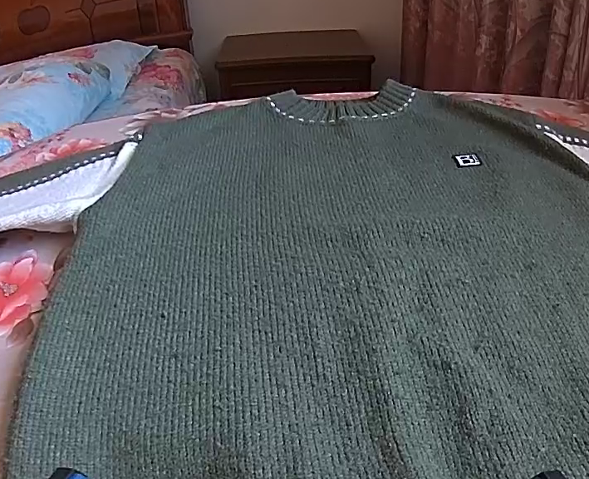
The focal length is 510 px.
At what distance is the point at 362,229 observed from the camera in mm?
329

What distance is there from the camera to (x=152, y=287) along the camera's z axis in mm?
294

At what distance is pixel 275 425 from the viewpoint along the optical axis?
0.703 feet

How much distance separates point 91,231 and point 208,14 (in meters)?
1.593

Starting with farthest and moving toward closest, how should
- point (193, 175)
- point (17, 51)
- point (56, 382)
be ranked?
point (17, 51) → point (193, 175) → point (56, 382)

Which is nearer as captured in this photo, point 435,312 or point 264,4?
point 435,312

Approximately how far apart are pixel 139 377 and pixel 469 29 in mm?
1158

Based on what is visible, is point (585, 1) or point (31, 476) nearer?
point (31, 476)

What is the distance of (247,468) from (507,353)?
141 millimetres

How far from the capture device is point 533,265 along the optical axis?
0.295 m

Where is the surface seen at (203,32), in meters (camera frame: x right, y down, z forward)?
(-0.324, -0.755, 1.727)

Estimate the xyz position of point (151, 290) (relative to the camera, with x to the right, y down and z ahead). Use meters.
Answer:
(-0.084, 0.029, 0.292)

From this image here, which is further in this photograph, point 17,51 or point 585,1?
point 17,51

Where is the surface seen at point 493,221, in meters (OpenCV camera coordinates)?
(0.135, -0.015, 0.331)

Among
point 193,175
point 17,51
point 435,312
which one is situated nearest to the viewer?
point 435,312

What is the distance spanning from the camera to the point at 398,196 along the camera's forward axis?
36.5 cm

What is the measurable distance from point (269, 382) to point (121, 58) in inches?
52.74

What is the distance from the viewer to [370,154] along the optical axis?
0.419 meters

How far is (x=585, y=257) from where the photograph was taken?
0.301m

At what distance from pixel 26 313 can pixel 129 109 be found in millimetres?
959

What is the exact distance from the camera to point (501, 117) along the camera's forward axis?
1.475 feet

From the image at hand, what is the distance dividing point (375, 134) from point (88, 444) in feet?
1.135

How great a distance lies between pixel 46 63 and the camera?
1.113 metres
